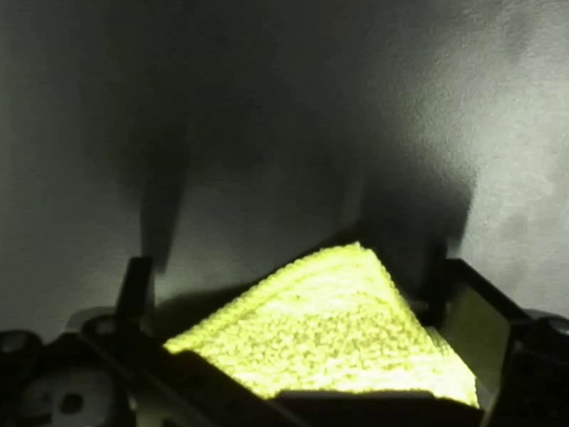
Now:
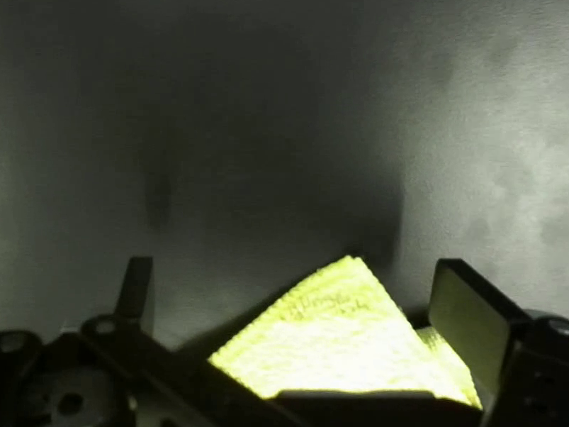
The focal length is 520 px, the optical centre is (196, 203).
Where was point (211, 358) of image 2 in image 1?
[196, 328]
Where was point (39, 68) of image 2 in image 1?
out of view
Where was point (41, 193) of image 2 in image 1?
[23, 125]
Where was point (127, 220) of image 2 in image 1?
[120, 167]
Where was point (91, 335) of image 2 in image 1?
on the gripper
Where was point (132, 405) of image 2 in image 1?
on the gripper
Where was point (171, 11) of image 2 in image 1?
out of view
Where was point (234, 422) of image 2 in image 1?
on the gripper
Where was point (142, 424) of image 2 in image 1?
on the gripper
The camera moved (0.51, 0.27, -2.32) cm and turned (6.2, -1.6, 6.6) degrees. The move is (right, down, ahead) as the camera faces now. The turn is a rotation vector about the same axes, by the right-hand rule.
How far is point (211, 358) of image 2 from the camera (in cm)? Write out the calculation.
In image 1: (196, 328)
Lens distortion: small
With the camera's turn undone = (196, 328) rotated by (-6.2, 1.6, -6.6) degrees = (229, 388)
Parallax in y = 388 - 358 = 30 px
Pixels from centre = 388 - 203 = 185 px
Depth = (focal length * move down - pixels from centre * move ahead) / parallax = (520 * 0.27 - 185 * (-2.32)) / 30 = (140.4 - (-429.2)) / 30 = 569.6 / 30 = 19.0 cm
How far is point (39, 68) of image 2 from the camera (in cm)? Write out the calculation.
In image 1: out of view, so can't triangulate
Estimated depth: about 17.2 cm
